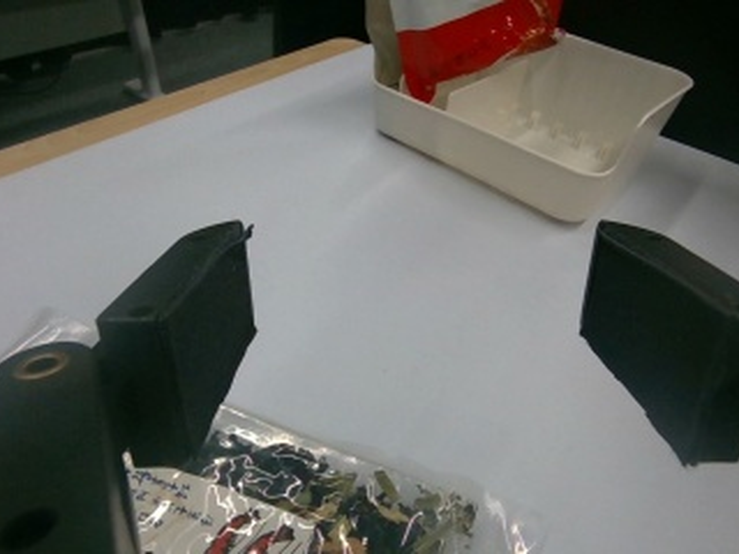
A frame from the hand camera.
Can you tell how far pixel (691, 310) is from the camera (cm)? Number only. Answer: 7.6
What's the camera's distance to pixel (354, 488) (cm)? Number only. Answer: 21.5
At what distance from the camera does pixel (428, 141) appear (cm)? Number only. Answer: 42.6
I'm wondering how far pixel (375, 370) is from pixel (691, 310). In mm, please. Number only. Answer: 212
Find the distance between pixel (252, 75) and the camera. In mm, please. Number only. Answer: 577
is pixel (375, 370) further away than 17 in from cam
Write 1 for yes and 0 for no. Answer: 0
